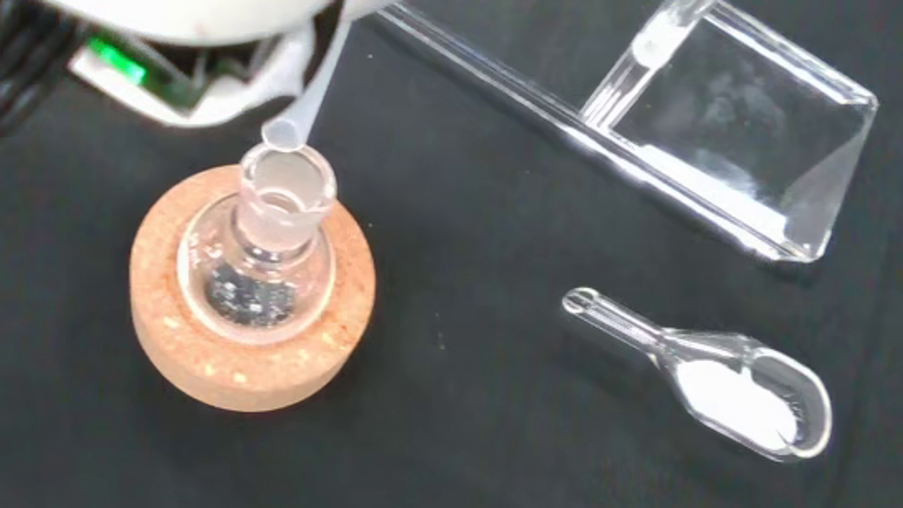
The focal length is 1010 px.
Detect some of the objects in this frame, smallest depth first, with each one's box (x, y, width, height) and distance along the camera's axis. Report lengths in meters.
1. clear glass tube: [177, 144, 159, 200]; 0.300 m
2. glass scoop with powder: [562, 288, 270, 174]; 0.373 m
3. clear glass tube: [562, 288, 101, 73]; 0.374 m

